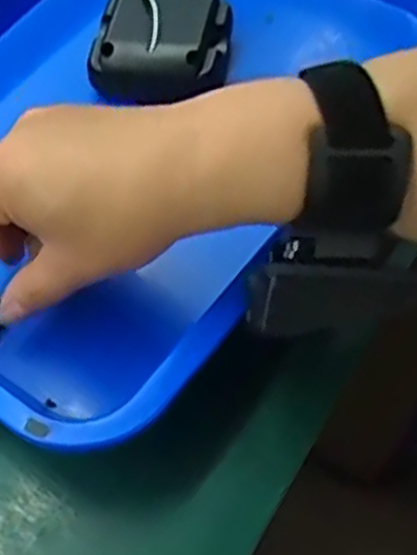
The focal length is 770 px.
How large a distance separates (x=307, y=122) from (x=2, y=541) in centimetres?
20.6

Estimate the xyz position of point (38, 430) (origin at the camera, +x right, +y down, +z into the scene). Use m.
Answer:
(-0.067, 0.059, 0.293)

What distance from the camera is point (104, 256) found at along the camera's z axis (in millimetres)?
304

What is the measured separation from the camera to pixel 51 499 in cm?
32.3

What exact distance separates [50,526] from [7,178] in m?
0.145

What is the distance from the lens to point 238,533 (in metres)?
0.318

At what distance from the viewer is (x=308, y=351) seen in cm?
34.2

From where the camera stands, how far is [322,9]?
0.500 metres

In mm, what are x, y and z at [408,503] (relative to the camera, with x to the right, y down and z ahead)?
(239, 271, 926)

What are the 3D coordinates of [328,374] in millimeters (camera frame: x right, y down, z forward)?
(52, 43, 342)

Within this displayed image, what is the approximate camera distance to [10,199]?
0.299 meters

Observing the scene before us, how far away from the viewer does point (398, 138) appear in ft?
0.935

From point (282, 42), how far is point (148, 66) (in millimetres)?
91

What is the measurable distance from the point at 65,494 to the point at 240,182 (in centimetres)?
15.1

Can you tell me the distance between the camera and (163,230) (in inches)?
11.77

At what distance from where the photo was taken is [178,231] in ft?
0.983
